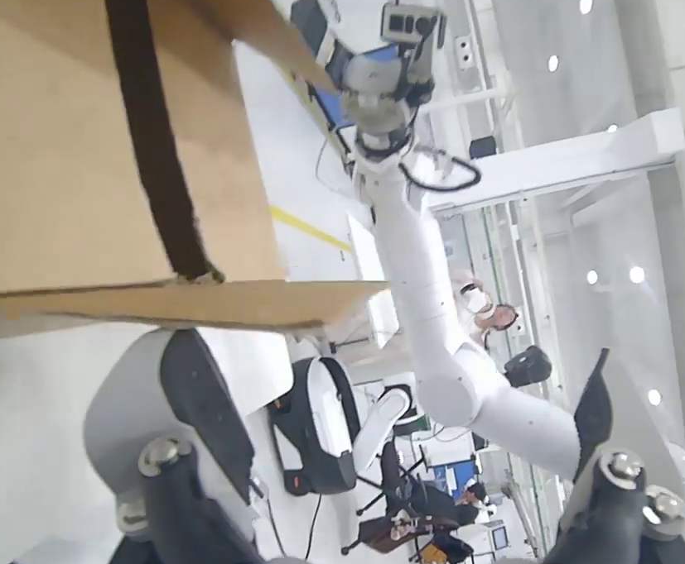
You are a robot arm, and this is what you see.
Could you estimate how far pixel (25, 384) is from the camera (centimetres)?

Somewhere near 30.6 centimetres.

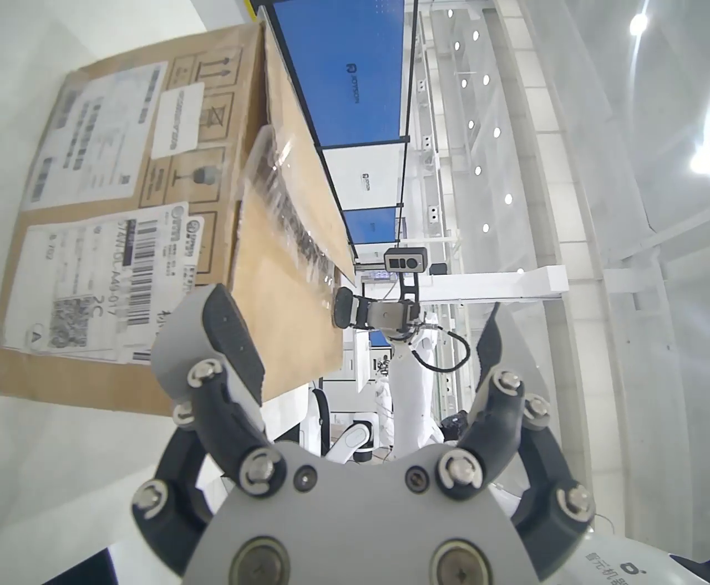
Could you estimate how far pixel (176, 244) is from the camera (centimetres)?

Somewhere near 13.0 centimetres.

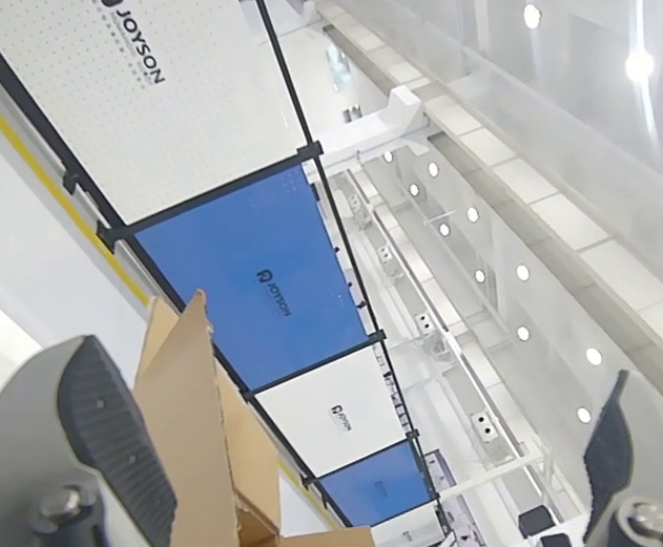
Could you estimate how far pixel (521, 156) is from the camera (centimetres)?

Somewhere near 1087.8 centimetres.

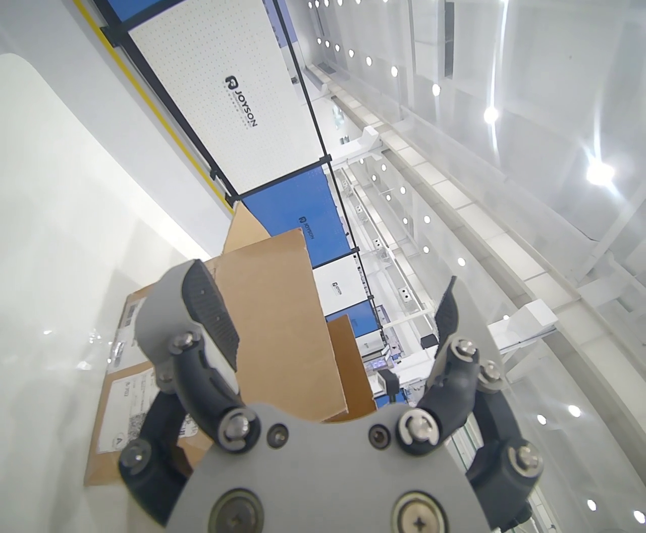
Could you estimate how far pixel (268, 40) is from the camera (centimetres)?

Somewhere near 170.3 centimetres.

